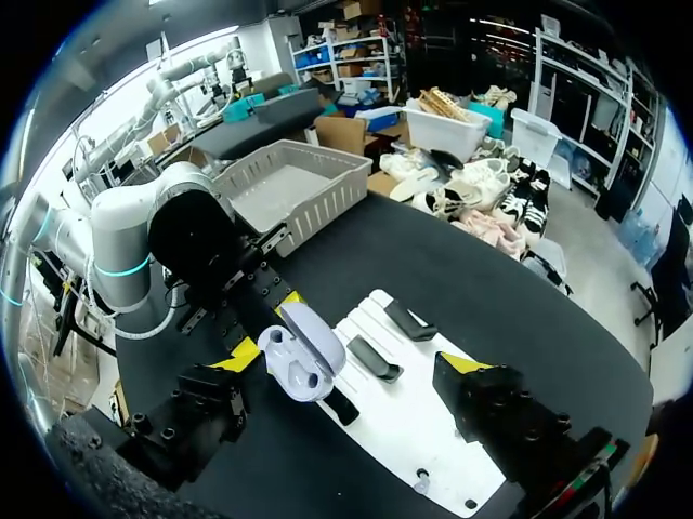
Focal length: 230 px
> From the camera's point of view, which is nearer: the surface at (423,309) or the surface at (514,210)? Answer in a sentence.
In the depth comparison of the surface at (423,309) and the surface at (514,210), the closer one is the surface at (423,309).
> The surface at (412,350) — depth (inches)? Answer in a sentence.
The camera's distance to the surface at (412,350) comes out to 9.9 inches.
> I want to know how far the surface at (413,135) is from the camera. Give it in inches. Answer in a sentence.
The surface at (413,135) has a depth from the camera of 40.2 inches.
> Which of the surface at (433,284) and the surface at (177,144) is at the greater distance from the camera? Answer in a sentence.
Given the surface at (433,284) and the surface at (177,144), the farther one from the lens is the surface at (177,144).
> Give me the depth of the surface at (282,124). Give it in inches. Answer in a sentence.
The camera sees the surface at (282,124) at a depth of 40.4 inches.
